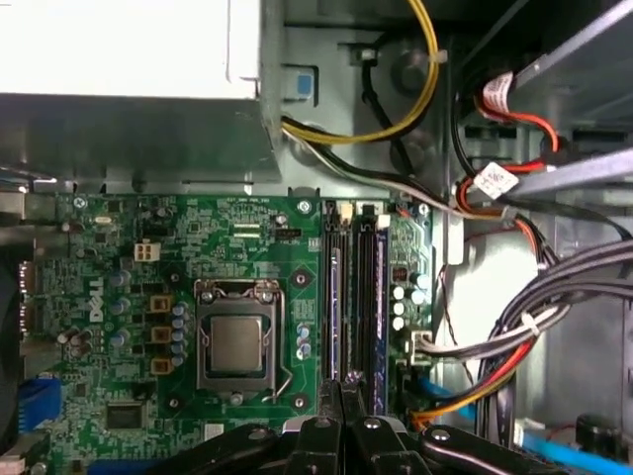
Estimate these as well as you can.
### how far the board near (120,238) from point (238,421)
I need it in inches. Round it. Spell it out.
Five inches.

### Estimate the camera's range to the board near (120,238). I need it in inches. Round it. Spell it out.
Nine inches.

### Could you estimate how far the CPU near (235,341) is from the camera (inches)? Round it. Spell it out.
Nine inches.

